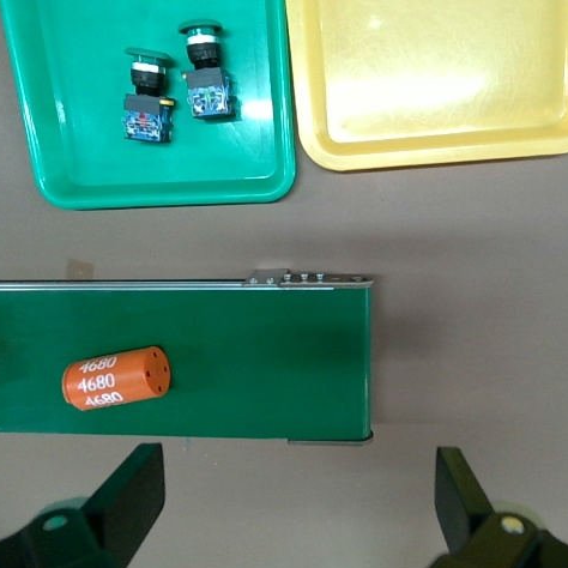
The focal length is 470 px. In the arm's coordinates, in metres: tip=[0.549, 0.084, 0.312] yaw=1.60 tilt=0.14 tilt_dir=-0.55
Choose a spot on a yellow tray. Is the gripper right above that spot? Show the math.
Yellow tray: at (405, 83)
Spot straight below the gripper: (340, 293)
Offset right in the image ≈ 0.057 m
Offset up in the image ≈ 0.181 m
Image right, in the arm's axes = (cos(yaw), sin(yaw)) = (cos(1.60), sin(1.60)) = (-0.029, 1.000)
Image up, in the arm's axes = (-sin(yaw), cos(yaw)) = (-1.000, -0.029)
Move = offset right × image right + offset up × image up = 0.057 × (-0.029, 1.000) + 0.181 × (-1.000, -0.029) = (-0.183, 0.052) m
New position = tip + move = (0.549, 0.084) + (-0.183, 0.052) = (0.366, 0.136) m
Distance to move = √((-0.183)² + 0.052²) = 0.190 m
Lined up (within 0.02 m)? 0.190 ≥ 0.02, so no
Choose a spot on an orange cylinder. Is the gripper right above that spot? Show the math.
Orange cylinder: at (128, 376)
Spot straight below the gripper: (340, 293)
Offset right in the image ≈ -0.183 m
Offset up in the image ≈ -0.069 m
Image right, in the arm's axes = (cos(yaw), sin(yaw)) = (cos(1.60), sin(1.60)) = (-0.029, 1.000)
Image up, in the arm's axes = (-sin(yaw), cos(yaw)) = (-1.000, -0.029)
Move = offset right × image right + offset up × image up = -0.183 × (-0.029, 1.000) + (-0.069) × (-1.000, -0.029) = (0.074, -0.181) m
New position = tip + move = (0.549, 0.084) + (0.074, -0.181) = (0.623, -0.097) m
Distance to move = √(0.074² + (-0.181)²) = 0.196 m
Lined up (within 0.02 m)? 0.196 ≥ 0.02, so no
